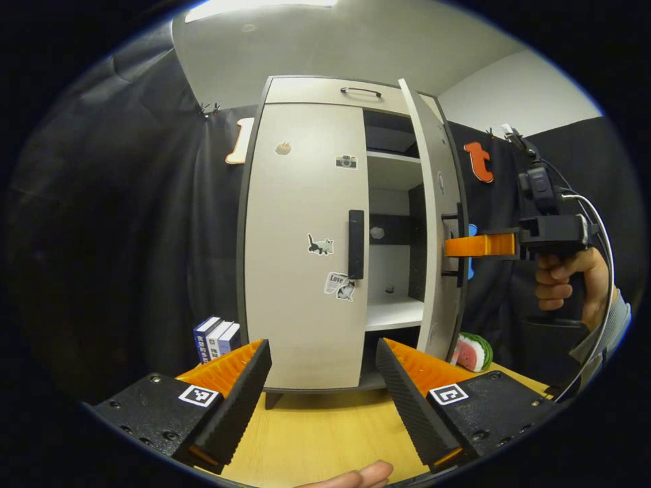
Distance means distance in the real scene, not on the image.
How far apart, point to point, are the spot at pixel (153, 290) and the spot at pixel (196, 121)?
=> 88.3 cm
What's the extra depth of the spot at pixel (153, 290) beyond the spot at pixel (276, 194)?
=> 16.8 cm
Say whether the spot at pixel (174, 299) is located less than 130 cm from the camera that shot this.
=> yep
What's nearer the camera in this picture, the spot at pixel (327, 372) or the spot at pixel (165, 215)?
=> the spot at pixel (327, 372)
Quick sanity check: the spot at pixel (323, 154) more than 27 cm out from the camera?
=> yep
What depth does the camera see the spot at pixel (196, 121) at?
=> 75.3 cm
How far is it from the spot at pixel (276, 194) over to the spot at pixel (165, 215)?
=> 58.0 cm
